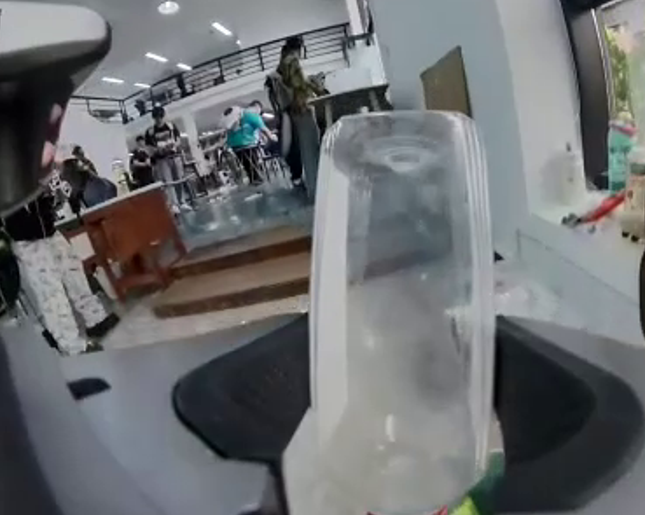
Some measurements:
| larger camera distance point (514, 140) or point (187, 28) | point (187, 28) |
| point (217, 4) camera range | 4.671 m |
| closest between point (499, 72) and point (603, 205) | point (603, 205) |
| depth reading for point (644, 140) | 0.396 m |
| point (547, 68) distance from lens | 0.432 m |
